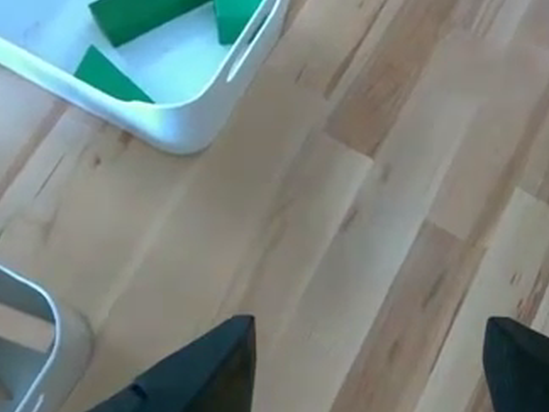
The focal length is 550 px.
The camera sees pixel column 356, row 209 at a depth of 333 mm.
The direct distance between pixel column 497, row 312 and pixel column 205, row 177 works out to 194 mm.
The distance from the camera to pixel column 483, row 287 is 321 mm.
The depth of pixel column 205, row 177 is 337 mm.
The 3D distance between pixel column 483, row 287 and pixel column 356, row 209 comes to 91 mm.
